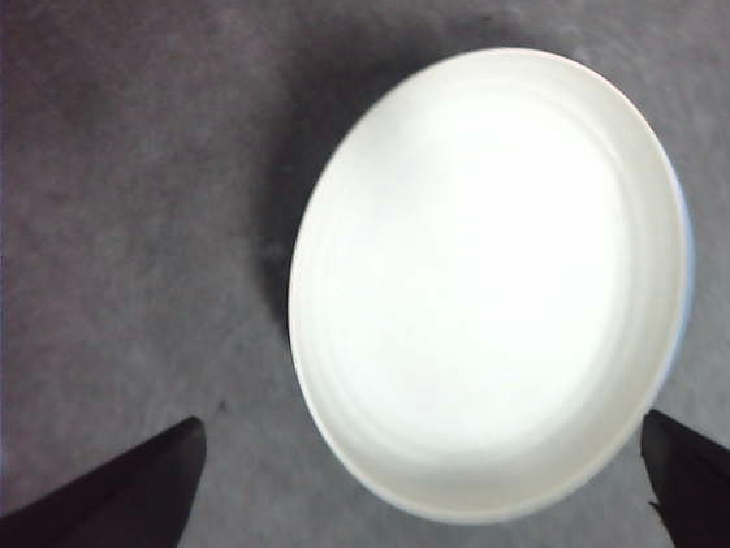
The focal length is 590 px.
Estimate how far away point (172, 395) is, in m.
0.241
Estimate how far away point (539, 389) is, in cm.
29.9
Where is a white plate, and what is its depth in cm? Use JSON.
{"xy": [489, 287], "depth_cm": 28.2}
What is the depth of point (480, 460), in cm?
29.4
